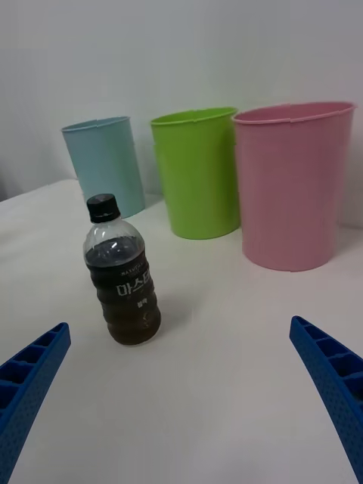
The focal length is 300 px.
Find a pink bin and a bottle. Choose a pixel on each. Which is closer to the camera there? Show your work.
Pink bin: at (290, 185), depth ≈ 39.5 cm
Bottle: at (123, 272), depth ≈ 31.5 cm
Comparison: 31.5 < 39.5
Closer: bottle
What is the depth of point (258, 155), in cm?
39.5
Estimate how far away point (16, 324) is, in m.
0.434
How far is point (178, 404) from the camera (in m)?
0.291
